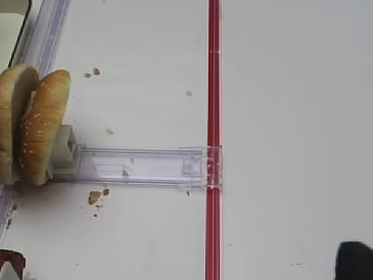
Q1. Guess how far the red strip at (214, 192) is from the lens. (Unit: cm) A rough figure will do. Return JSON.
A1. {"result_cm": 39}

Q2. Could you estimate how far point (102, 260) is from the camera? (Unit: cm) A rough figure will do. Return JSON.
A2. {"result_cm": 36}

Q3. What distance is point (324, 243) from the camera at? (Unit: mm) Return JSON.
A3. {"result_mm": 364}

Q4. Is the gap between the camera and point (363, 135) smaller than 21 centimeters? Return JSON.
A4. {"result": false}

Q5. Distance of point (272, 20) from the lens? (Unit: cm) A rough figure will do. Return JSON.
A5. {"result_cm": 50}

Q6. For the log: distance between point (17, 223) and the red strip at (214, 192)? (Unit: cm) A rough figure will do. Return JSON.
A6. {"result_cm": 15}

